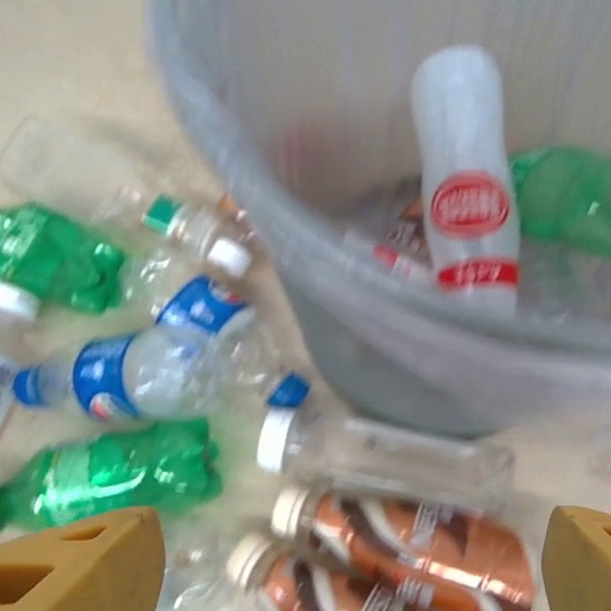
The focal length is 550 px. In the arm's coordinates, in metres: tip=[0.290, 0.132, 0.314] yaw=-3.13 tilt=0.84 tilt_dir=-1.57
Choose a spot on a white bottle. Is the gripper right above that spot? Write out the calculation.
White bottle: pixel (464, 183)
Where the gripper would land: (350, 546)
Gap right in the picture ≈ 0.062 m
Gap up in the picture ≈ 0.190 m
Picture right, in the arm's axes = (cos(yaw), sin(yaw)) = (cos(-3.13), sin(-3.13)) = (-1.000, -0.012)
Picture up, in the arm's axes = (-sin(yaw), cos(yaw)) = (0.012, -1.000)
Move = gap right × picture right + gap up × picture up = 0.062 × (-1.000, -0.012) + 0.190 × (0.012, -1.000) = (-0.060, -0.191) m
Goal = tip + move = (0.290, 0.132) + (-0.060, -0.191) = (0.230, -0.059) m
Length of the move = √((-0.060)² + (-0.191)²) = 0.200 m
Lined up (within 0.02 m)? 0.200 ≥ 0.02, so no
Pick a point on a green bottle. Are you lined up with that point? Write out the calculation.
Green bottle: pixel (593, 204)
Where the gripper would land: (350, 546)
Gap right in the picture ≈ 0.128 m
Gap up in the picture ≈ 0.170 m
Picture right, in the arm's axes = (cos(yaw), sin(yaw)) = (cos(-3.13), sin(-3.13)) = (-1.000, -0.012)
Picture up, in the arm's axes = (-sin(yaw), cos(yaw)) = (0.012, -1.000)
Move = gap right × picture right + gap up × picture up = 0.128 × (-1.000, -0.012) + 0.170 × (0.012, -1.000) = (-0.126, -0.172) m
Goal = tip + move = (0.290, 0.132) + (-0.126, -0.172) = (0.164, -0.040) m
Length of the move = √((-0.126)² + (-0.172)²) = 0.213 m
Lined up (within 0.02 m)? 0.213 ≥ 0.02, so no
